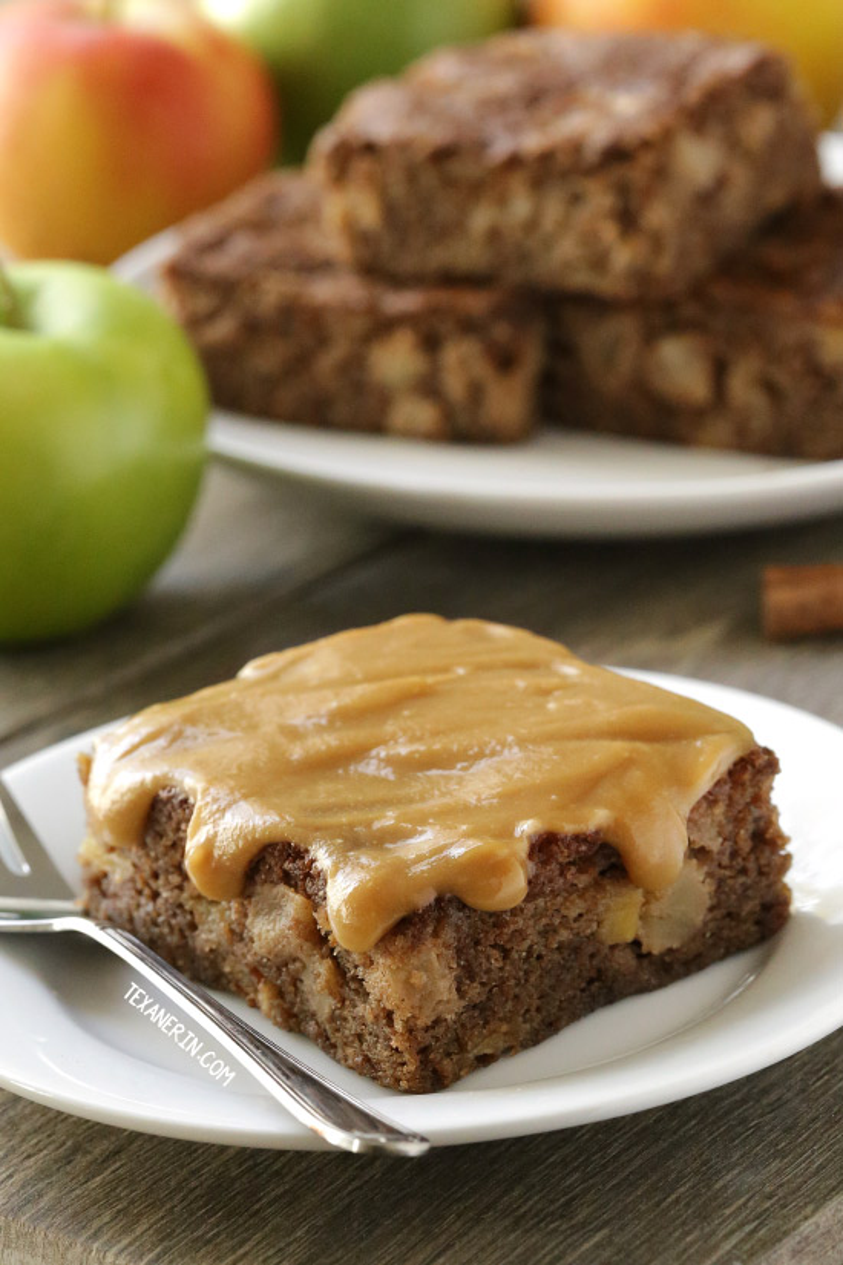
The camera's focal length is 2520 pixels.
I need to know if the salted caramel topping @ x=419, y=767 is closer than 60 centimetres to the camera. yes
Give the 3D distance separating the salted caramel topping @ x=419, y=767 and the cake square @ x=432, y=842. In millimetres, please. 20
